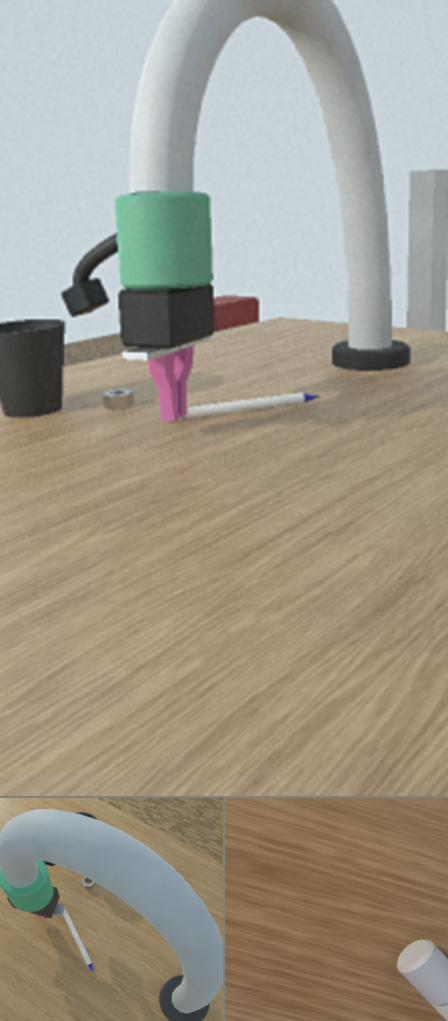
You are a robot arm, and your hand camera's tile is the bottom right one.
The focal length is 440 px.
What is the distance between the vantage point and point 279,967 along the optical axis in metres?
0.11

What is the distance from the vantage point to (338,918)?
4.32 inches

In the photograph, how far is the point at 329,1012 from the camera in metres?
0.12

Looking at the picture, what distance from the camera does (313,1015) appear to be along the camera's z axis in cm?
11.9
